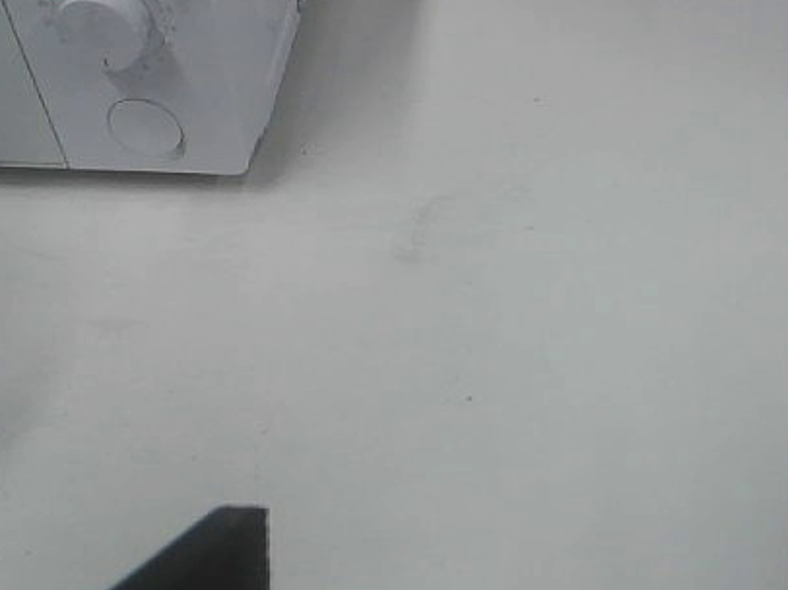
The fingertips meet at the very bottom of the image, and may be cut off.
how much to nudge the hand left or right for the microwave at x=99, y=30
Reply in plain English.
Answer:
It comes to 18.4 cm left.
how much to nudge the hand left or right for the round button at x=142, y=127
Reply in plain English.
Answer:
It comes to 18.8 cm left.
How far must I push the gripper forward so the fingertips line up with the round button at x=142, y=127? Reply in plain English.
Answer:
39.5 cm ahead.
